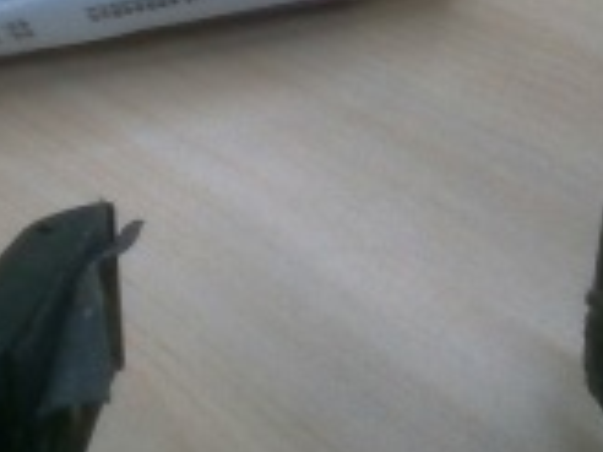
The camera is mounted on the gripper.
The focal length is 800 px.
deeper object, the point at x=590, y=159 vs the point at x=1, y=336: the point at x=590, y=159
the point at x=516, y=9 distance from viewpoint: 6 inches
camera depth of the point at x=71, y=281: 3 inches
